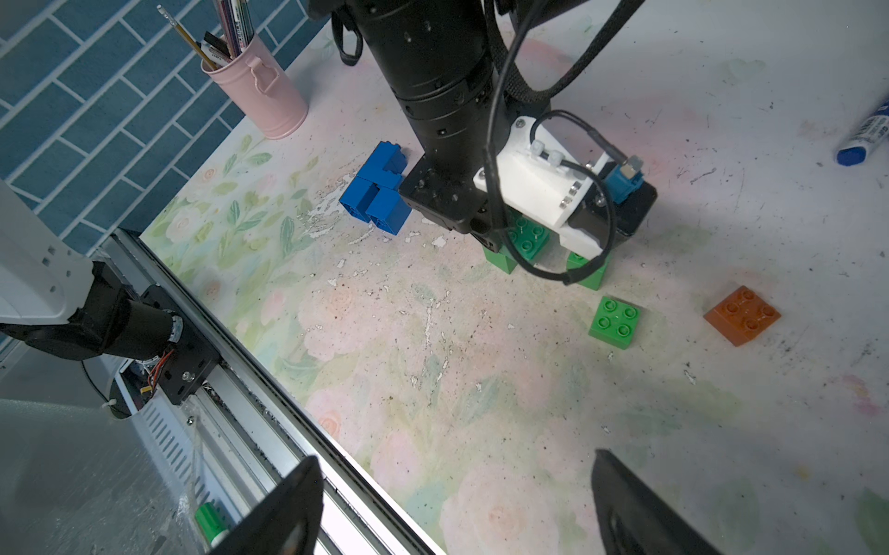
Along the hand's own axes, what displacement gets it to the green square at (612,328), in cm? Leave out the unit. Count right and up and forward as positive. (13.7, -6.1, 16.2)
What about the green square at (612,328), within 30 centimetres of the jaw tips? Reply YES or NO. YES
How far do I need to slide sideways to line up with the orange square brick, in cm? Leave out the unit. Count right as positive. 22.5
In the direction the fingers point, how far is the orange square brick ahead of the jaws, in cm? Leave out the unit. 14.5
